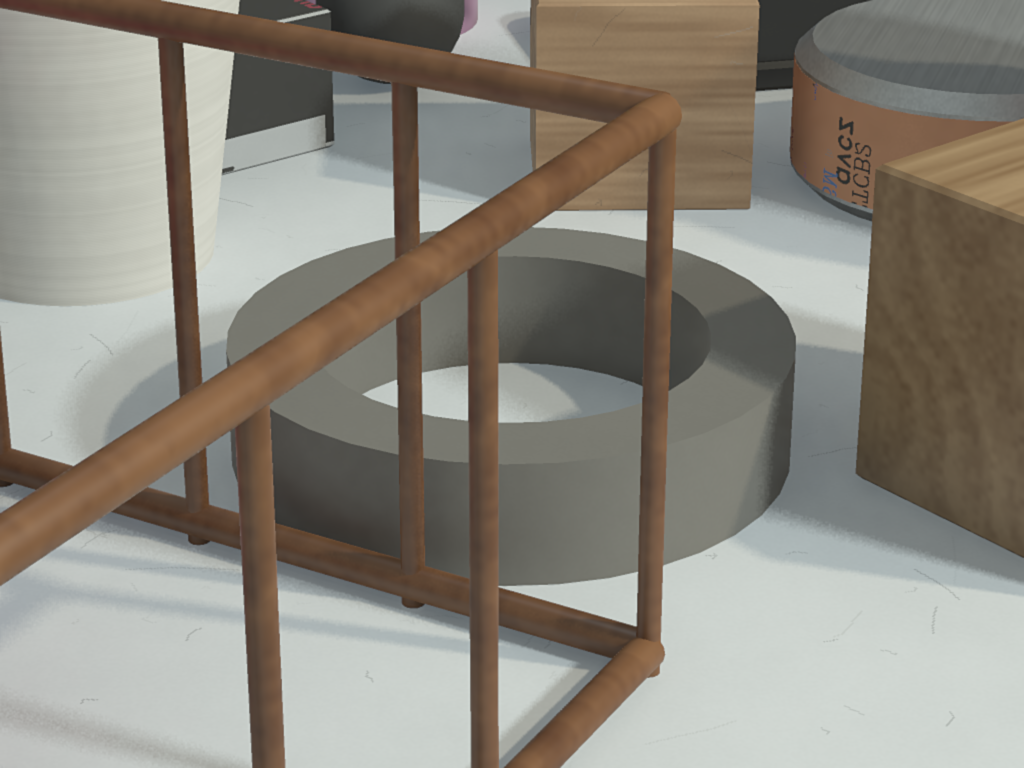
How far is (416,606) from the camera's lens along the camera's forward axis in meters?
0.444

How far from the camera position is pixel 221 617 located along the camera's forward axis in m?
0.442

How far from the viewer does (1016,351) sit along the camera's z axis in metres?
0.447

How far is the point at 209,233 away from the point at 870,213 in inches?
6.02

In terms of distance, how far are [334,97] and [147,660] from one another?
28.3 cm

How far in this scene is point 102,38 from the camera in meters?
0.527

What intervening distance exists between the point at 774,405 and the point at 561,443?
45 millimetres

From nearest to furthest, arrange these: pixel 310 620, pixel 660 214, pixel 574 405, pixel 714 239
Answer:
pixel 660 214
pixel 310 620
pixel 574 405
pixel 714 239

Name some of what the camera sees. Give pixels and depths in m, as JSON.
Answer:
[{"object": "cube", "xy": [661, 58], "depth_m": 0.595}]

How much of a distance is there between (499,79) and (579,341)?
5.60 inches

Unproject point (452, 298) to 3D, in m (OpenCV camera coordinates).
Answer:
(-0.012, -0.017, 0.526)

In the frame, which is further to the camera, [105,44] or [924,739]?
[105,44]

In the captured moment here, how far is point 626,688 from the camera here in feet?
1.352

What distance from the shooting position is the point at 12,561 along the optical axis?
0.857 ft

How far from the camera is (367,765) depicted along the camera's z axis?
0.401 meters

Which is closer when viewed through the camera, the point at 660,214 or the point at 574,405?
the point at 660,214

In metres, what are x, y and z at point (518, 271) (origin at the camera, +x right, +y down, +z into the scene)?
(0.001, -0.023, 0.525)

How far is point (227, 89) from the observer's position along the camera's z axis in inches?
22.26
